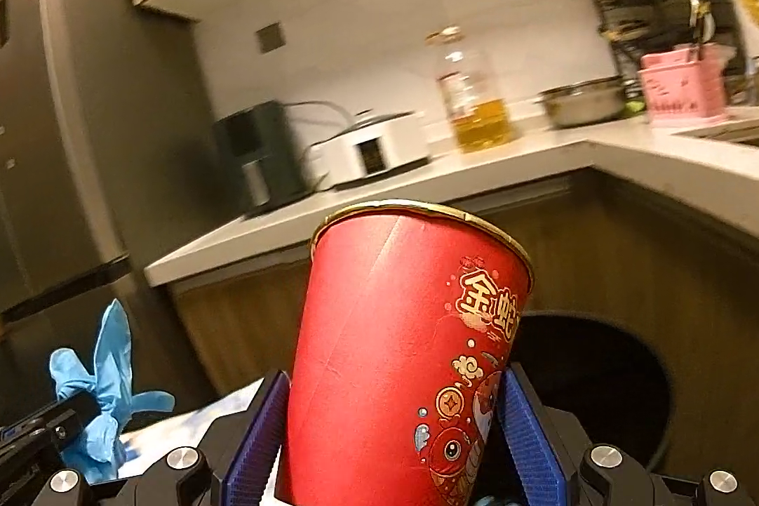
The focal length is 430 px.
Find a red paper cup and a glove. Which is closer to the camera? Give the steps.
Red paper cup: at (405, 369), depth ~ 9.7 cm
Glove: at (108, 377), depth ~ 17.5 cm
Comparison: 9.7 < 17.5
Closer: red paper cup
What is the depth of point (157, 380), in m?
0.842
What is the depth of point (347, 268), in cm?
11.1
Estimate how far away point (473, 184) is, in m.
0.737
